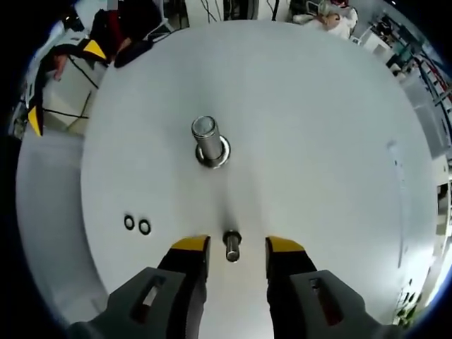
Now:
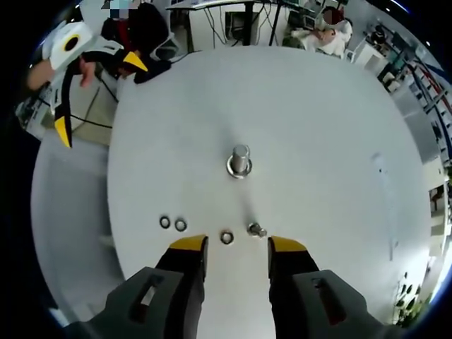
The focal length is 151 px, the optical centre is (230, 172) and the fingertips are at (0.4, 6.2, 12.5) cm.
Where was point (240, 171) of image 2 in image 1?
[213, 158]
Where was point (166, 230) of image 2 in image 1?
[130, 232]
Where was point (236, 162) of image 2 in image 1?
[204, 146]
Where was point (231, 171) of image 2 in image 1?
[202, 159]
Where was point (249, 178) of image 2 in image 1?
[229, 167]
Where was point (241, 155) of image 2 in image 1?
[203, 134]
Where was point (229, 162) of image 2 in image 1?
[200, 147]
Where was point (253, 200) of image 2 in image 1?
[232, 194]
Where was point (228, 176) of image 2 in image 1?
[200, 165]
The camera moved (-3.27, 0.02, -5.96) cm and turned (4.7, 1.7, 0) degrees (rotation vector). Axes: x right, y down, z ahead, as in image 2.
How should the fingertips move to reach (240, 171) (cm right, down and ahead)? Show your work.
Match in image 1: (213, 158)
Lens distortion: small
With the camera's turn undone = (213, 158) rotated by (-4.7, -1.7, 0) degrees = (209, 170)
Disparity in x = 209 − 240 = -31 px
Pixels from centre = 209 − 230 = -21 px
Depth = (focal length × move right − pixels from centre × move ahead) / disparity = (151 × (-3.27) − (-21) × (-5.96)) / (-31) = (-493.77 − 125.16) / (-31) = -618.93 / (-31) = 20.0 cm
Right of the camera = (x − centre x) × depth / focal length = (240 − 230) × 20.0 / 151 = 1.3 cm
Down from the camera = (y − centre y) × depth / focal length = (171 − 172) × 20.0 / 151 = -0.1 cm
From the fingertips = (right, down, depth) − fingertips = (1.3, -0.1, 20.0) − (0.4, 6.2, 12.5) = (0.9, -6.3, 7.5) cm
Would the fingertips close on that exact spot? no
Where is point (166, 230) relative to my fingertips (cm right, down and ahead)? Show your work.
Match in image 1: (130, 232)
Lens distortion: too large to triangulate
Estimated depth ≈ 19.5 cm
Right of the camera ≈ -9.5 cm
Down from the camera ≈ 8.5 cm
From the fingertips = (right, down, depth) − fingertips = (-9.5, 8.5, 19.5) − (0.4, 6.2, 12.5) = (-9.9, 2.3, 7.0) cm
Would the fingertips close on that exact spot? no
